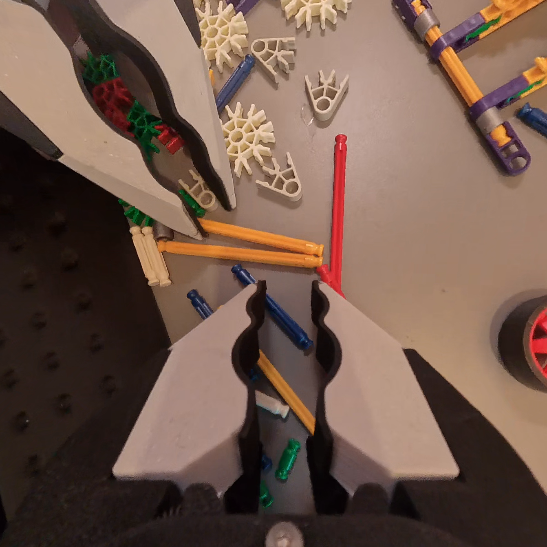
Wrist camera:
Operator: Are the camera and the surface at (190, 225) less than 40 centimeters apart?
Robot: yep
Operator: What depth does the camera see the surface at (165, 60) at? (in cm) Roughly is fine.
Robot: approximately 14 centimeters
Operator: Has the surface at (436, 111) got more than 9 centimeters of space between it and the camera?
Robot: yep
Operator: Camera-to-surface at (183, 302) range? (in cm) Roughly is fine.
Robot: approximately 17 centimeters
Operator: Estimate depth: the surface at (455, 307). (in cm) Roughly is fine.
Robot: approximately 15 centimeters
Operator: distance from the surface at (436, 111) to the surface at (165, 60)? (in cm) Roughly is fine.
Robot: approximately 13 centimeters
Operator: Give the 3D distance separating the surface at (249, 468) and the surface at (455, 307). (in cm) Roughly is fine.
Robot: approximately 12 centimeters
